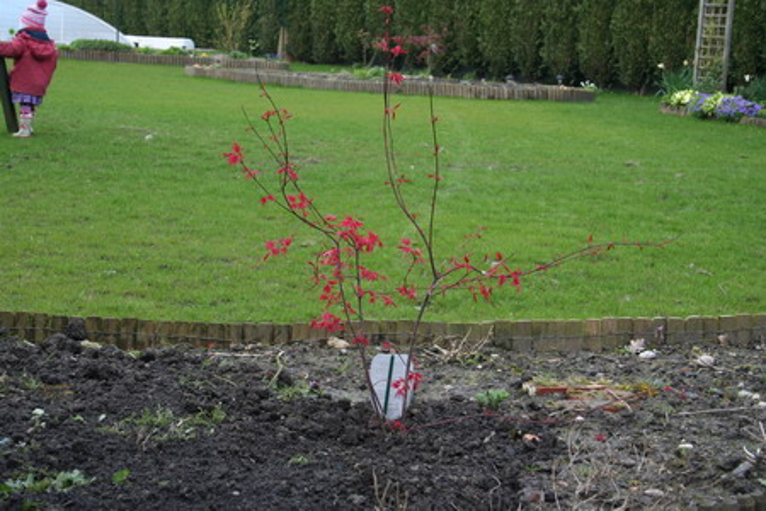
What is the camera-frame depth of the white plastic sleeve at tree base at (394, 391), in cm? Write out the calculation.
Edges: (391, 353), (391, 421)
Real size across the view ≈ 26.7 cm
Apparent size = 421 − 353 = 68 px
Focal length ≈ 1030 px
Distance = focal length × real size ÷ apparent size = 1030 × 26.7 ÷ 68 = 404.4 cm
